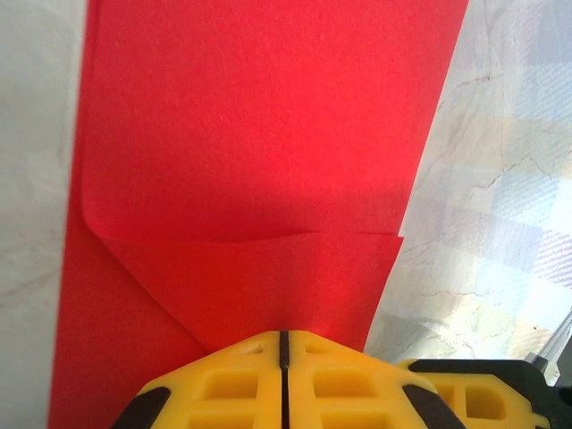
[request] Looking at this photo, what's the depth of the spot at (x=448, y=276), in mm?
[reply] 161 mm or so.
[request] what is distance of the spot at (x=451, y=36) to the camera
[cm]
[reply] Maybe 10.8 cm.
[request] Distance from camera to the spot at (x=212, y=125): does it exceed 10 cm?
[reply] No.
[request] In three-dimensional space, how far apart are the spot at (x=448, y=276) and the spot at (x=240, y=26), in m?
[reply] The distance is about 0.144 m.
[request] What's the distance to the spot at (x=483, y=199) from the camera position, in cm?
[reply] 16.3 cm or so.
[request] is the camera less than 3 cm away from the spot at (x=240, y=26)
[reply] No.
